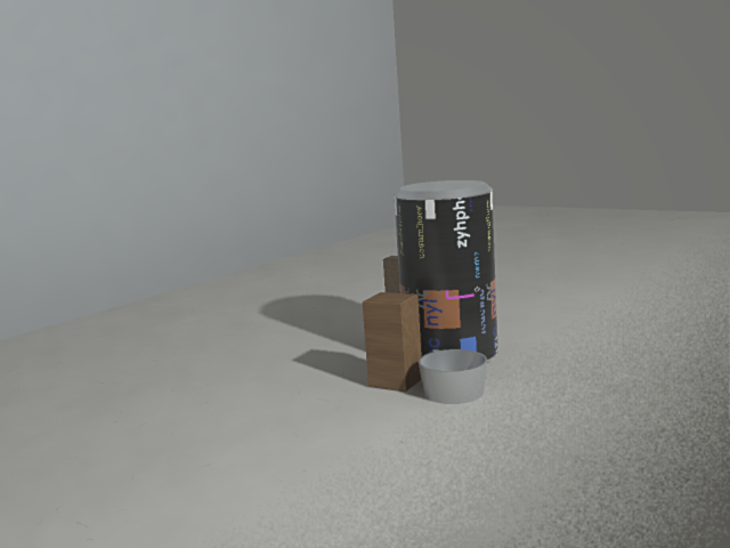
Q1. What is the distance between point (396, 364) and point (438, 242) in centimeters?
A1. 8.3 cm

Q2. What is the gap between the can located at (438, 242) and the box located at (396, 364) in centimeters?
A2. 1.4 cm

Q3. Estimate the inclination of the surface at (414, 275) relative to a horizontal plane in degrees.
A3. 90 degrees

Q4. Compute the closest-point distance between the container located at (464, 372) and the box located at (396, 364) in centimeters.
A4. 0.8 cm

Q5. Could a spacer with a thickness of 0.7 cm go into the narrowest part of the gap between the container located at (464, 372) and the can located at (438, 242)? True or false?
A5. true

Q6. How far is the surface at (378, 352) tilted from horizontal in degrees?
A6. 90 degrees

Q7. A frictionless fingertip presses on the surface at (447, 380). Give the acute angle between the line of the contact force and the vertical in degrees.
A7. 84 degrees

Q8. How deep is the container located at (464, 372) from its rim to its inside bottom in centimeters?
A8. 1.9 cm

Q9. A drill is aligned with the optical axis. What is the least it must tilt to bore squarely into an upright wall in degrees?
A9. 13 degrees

